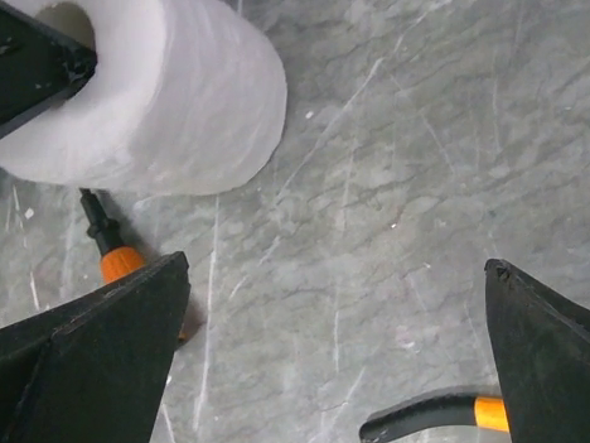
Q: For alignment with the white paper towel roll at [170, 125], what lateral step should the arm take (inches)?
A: Something like 2.6 in left.
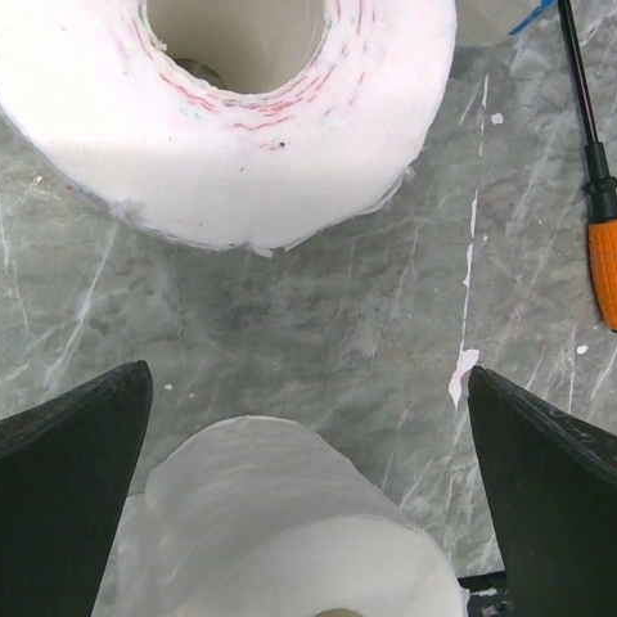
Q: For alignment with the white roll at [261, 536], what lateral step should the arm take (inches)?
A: Something like 0.5 in left.
